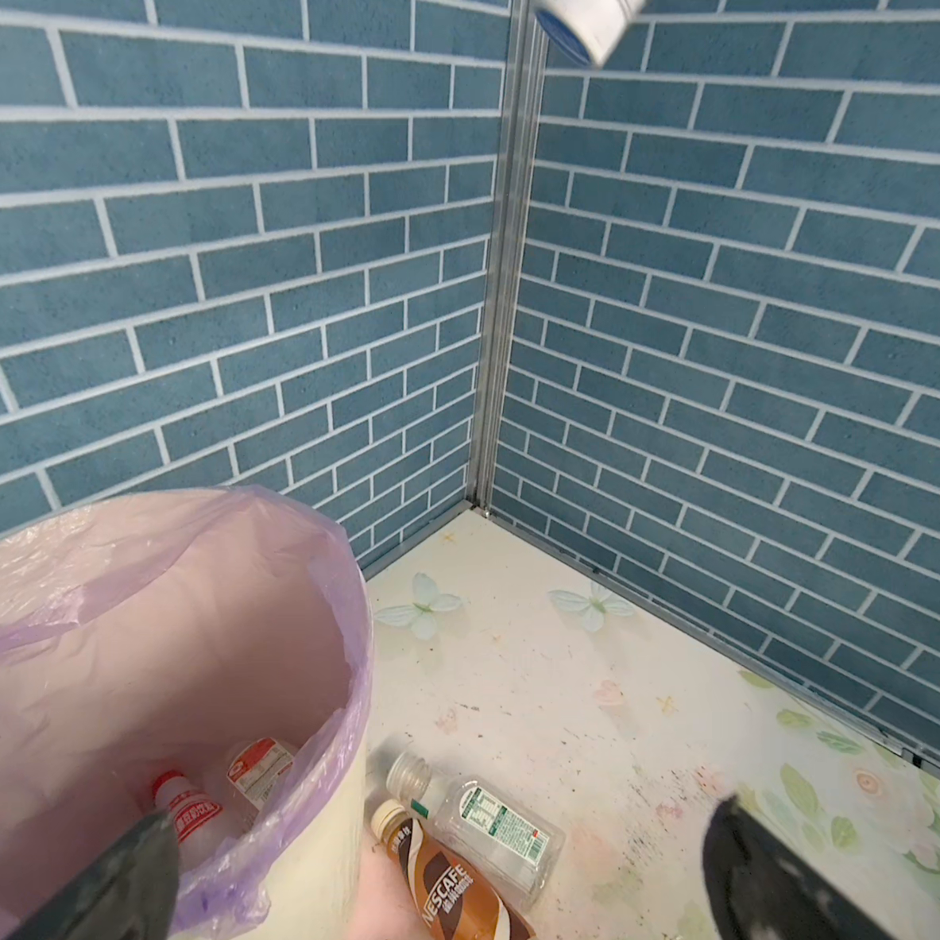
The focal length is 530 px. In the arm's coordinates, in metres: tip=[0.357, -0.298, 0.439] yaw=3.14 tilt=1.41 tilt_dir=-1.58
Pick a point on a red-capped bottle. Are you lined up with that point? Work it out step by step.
Red-capped bottle: at (191, 813)
Where the gripper would land if it went straight down: below the image
Gap right in the image ≈ -0.174 m
Gap up in the image ≈ 0.174 m
Image right, in the arm's axes = (cos(yaw), sin(yaw)) = (cos(3.14), sin(3.14)) = (-1.000, 0.002)
Image up, in the arm's axes = (-sin(yaw), cos(yaw)) = (-0.002, -1.000)
Move = gap right · image right + gap up · image up = -0.174 · (-1.000, 0.002) + 0.174 · (-0.002, -1.000) = (0.174, -0.174) m
Target = tip + move = (0.357, -0.298) + (0.174, -0.174) = (0.531, -0.472) m
Length of the move = √(0.174² + (-0.174)²) = 0.246 m
Lined up (within 0.02 m)? 0.246 ≥ 0.02, so no
